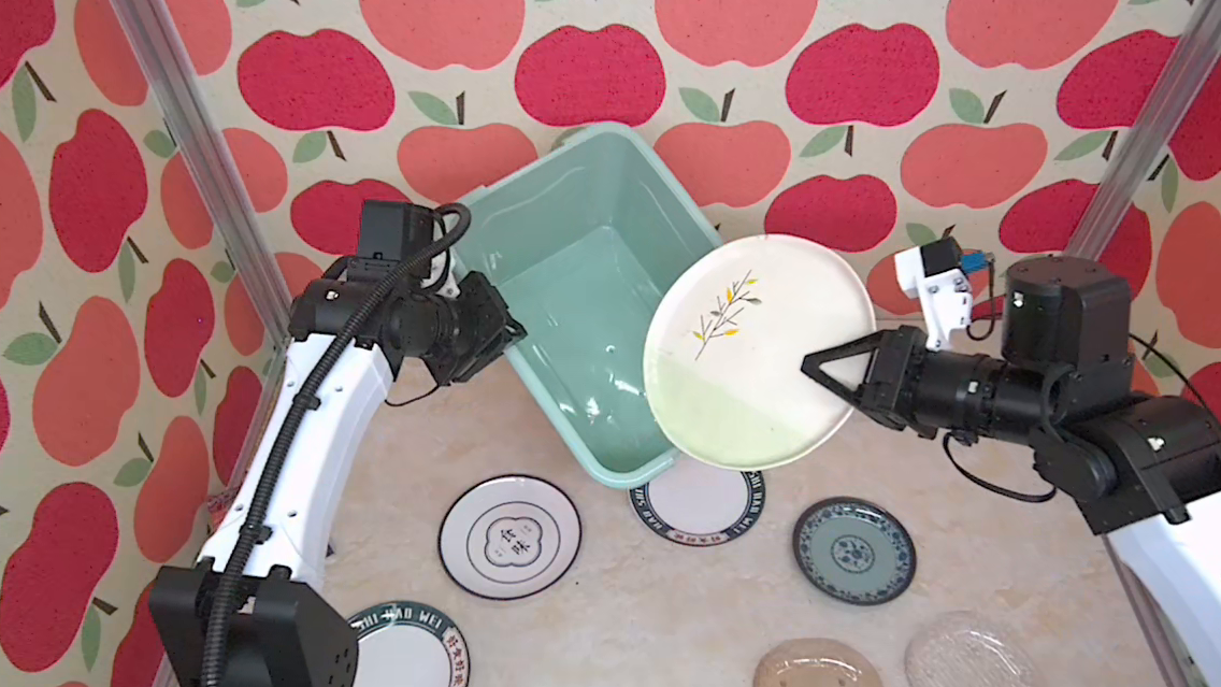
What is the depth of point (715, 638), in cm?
91.8
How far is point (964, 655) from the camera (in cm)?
90.3
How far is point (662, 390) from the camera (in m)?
0.72
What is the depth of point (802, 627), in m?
0.93
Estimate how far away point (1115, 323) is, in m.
0.47
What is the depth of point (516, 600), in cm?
93.4
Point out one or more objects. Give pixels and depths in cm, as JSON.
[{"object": "clear glass square plate", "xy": [976, 673], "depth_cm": 88.9}, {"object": "small blue patterned plate", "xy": [859, 552], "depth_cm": 98.4}]
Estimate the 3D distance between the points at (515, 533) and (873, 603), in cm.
44.4
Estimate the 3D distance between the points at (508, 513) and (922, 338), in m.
0.60
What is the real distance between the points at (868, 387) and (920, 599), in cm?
49.2
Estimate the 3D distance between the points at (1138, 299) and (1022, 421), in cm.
67.1
